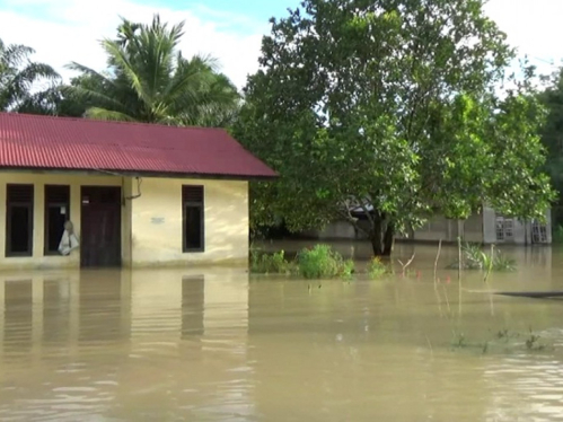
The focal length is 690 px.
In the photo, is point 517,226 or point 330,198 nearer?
point 330,198

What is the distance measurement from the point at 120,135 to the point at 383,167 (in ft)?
26.6

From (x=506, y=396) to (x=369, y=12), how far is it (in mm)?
16034

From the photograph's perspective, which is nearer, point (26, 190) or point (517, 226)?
point (26, 190)

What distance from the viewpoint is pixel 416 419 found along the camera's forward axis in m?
5.33

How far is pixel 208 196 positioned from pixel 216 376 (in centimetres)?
1405

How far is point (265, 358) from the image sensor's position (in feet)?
24.3

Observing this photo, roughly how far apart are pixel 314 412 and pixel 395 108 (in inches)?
632

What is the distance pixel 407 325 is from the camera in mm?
9413

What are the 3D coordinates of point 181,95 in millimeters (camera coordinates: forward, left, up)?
(28094, 4058, 4676)

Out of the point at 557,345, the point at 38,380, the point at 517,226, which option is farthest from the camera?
the point at 517,226

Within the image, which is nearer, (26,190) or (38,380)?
(38,380)

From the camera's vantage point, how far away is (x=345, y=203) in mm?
21848

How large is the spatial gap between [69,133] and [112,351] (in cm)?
1399

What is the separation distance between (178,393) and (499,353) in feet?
11.8

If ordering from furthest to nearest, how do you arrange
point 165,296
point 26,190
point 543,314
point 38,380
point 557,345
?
point 26,190, point 165,296, point 543,314, point 557,345, point 38,380

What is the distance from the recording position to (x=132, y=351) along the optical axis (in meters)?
7.80

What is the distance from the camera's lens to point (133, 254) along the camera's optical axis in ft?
62.8

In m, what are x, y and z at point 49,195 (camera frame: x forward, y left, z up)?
(19.30, 6.44, 0.42)

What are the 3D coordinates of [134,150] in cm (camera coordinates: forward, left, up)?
(2013, 424, 175)

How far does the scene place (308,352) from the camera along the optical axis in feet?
25.2

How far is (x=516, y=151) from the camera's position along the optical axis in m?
20.8

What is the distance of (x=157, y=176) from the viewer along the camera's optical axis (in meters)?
18.9
